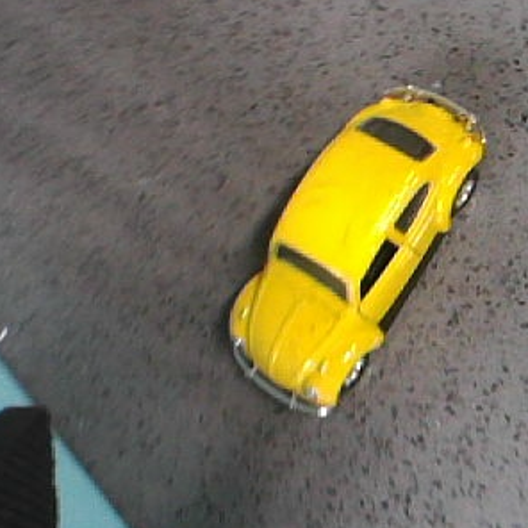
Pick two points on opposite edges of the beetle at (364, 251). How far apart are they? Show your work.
Actual size ≈ 4.8 cm
Edges: (286, 204), (413, 281)
Apparent size = √((413 - 286)² + (281 - 204)²) = 149 px
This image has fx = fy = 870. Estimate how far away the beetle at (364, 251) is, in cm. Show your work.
Distance from the camera = focal length · actual size / apparent size = 870 · 4.8 / 149 = 28.0 cm
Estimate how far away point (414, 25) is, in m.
0.321
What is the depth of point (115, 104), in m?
0.355
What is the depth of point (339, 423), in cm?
29.2
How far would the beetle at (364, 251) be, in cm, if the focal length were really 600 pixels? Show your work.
Distance from the camera = focal length · actual size / apparent size = 600 · 4.8 / 149 = 19.3 cm
